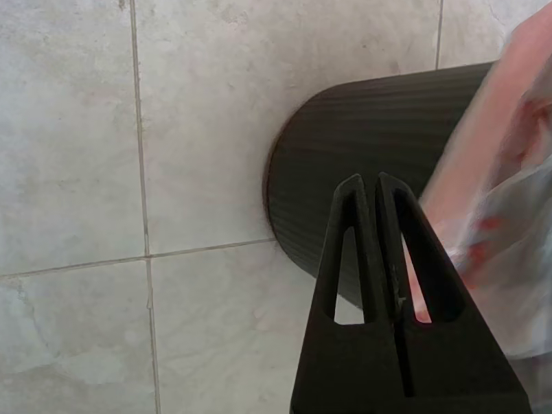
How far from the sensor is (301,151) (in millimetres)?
360

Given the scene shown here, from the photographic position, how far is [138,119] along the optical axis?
364 mm

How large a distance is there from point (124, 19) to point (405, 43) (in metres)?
0.263

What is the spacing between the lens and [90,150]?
356 millimetres

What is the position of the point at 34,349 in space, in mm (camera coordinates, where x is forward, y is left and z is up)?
(369, 183, -110)

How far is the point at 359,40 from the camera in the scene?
0.422 meters

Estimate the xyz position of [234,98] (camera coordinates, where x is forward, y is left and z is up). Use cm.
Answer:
(38.9, 3.4, 9.3)

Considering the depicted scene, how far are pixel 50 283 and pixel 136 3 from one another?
221 mm

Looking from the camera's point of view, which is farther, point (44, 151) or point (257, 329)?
point (257, 329)

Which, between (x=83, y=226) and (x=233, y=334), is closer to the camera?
(x=83, y=226)

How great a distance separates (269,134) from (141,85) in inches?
4.38

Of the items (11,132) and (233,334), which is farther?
(233,334)

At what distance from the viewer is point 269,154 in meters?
0.410

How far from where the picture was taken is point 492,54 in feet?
1.672

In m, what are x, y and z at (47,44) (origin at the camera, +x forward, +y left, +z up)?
(0.333, 0.157, 0.113)

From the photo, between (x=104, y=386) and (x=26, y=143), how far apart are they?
0.206 meters

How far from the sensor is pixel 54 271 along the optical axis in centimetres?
36.4

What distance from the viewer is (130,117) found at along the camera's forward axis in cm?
36.2

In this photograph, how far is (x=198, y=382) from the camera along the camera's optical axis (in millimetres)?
427

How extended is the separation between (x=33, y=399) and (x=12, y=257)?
117 mm

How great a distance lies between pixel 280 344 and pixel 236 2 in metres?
0.321
